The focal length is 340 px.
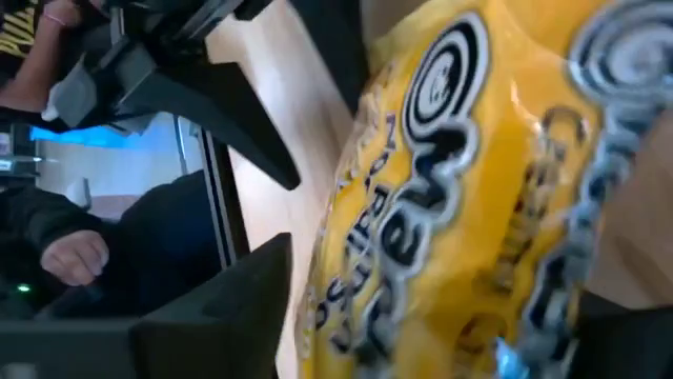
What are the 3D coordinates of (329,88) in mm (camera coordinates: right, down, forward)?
(-4, -50, 168)

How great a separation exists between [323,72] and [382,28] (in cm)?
3.8

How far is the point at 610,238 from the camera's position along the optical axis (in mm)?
90

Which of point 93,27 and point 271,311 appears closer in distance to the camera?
point 271,311

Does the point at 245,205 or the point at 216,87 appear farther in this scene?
the point at 245,205

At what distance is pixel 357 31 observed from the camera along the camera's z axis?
0.115 m

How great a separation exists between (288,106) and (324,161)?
44mm

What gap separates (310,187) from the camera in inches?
6.78

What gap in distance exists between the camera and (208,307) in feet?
0.199

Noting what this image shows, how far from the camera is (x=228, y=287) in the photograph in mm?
68

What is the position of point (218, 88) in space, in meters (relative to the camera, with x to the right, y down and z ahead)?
(-0.047, -0.041, 0.135)

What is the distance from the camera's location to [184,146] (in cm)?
187.8

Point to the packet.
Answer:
(463, 200)

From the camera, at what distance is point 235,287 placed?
0.223 ft

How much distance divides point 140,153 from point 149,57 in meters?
2.597

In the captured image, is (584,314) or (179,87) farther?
(179,87)

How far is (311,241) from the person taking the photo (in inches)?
6.67

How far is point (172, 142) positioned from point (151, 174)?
13.90 inches
